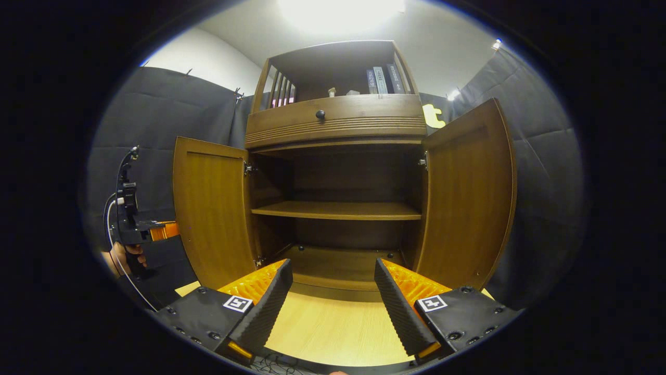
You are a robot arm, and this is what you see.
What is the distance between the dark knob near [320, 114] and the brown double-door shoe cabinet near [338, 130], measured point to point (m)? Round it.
0.07 meters

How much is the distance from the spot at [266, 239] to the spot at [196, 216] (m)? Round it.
0.35 meters

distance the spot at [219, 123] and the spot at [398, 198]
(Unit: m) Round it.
1.40 meters

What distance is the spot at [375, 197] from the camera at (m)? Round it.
0.79 meters

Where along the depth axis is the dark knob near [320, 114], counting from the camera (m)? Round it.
0.42 meters

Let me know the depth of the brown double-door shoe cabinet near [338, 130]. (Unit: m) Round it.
0.42 meters

